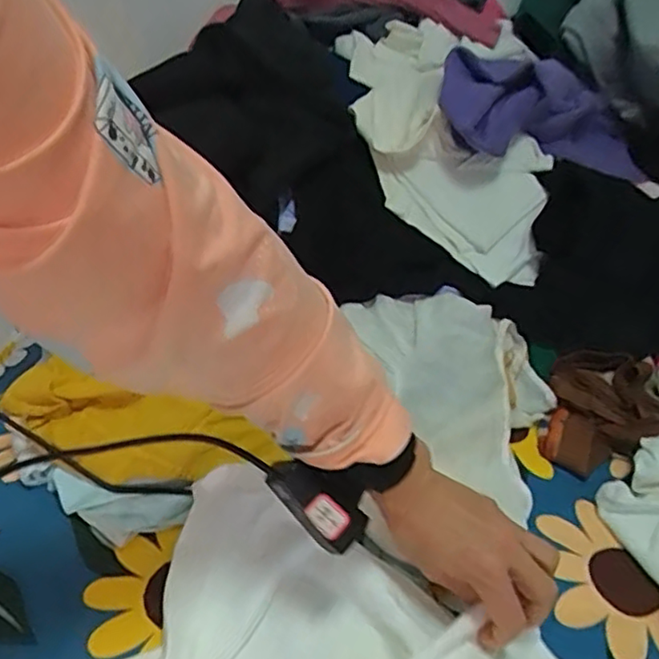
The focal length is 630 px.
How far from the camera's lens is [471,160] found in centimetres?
75.1

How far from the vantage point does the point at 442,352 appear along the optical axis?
64.9 cm

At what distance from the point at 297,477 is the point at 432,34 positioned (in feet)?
2.32

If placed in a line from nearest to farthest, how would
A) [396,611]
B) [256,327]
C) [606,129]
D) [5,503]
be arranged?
[256,327] < [396,611] < [5,503] < [606,129]

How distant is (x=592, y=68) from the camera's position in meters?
0.80

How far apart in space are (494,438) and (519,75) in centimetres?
43.9

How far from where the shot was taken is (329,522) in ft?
1.31

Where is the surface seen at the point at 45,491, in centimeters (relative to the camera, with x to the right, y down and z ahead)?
(-26.0, 14.9, 57.4)

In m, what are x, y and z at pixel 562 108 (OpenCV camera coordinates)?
(0.292, -0.277, 0.788)

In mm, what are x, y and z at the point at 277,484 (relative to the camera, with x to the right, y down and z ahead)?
(-34, 101, 408)

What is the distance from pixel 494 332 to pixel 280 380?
0.39 metres

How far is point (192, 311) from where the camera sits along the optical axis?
30.0 cm

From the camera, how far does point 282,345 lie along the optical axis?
0.34 m

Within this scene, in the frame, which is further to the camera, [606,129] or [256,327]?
[606,129]

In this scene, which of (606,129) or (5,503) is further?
(606,129)

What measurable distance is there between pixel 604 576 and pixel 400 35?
0.72 m

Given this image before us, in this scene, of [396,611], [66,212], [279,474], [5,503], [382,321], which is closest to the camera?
[66,212]

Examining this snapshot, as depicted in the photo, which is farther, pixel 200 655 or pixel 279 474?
pixel 200 655

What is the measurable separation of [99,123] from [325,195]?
438 millimetres

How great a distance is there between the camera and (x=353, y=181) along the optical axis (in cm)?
69.8

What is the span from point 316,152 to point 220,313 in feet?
1.33

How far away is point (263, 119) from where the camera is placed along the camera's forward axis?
679mm

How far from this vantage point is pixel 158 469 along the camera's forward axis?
565mm
